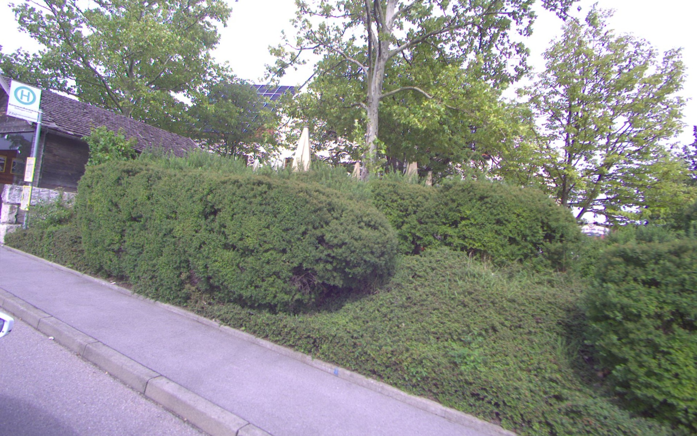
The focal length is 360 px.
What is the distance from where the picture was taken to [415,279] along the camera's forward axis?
4.18 metres

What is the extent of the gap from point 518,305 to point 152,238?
14.7ft

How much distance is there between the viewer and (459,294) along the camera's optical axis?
3658 mm

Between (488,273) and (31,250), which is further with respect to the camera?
(31,250)

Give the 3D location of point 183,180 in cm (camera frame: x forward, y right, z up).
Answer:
(459, -214, 58)

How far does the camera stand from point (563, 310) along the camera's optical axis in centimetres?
343

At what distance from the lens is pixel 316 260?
11.4 ft

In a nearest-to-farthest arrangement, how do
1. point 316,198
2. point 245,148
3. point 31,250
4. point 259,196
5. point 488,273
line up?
point 316,198 → point 259,196 → point 488,273 → point 31,250 → point 245,148

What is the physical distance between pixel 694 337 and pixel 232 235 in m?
3.94

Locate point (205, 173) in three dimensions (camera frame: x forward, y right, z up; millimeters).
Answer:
(4653, -1882, 674)

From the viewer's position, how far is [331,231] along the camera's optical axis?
353 centimetres

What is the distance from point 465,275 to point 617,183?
32.2ft

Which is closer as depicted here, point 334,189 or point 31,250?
point 334,189

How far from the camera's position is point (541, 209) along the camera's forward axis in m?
4.31

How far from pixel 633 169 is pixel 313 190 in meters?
11.2

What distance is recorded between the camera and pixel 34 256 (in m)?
6.70

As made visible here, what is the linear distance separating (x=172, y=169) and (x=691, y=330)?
609 cm

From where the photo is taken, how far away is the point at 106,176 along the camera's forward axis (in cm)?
535

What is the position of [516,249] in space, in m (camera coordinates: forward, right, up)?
(4.42, 2.06, -0.26)

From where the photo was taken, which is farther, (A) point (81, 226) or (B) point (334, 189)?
(A) point (81, 226)

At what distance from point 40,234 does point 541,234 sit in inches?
326

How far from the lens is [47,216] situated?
6.85 metres

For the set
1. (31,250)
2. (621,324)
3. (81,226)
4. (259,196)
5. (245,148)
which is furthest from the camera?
(245,148)
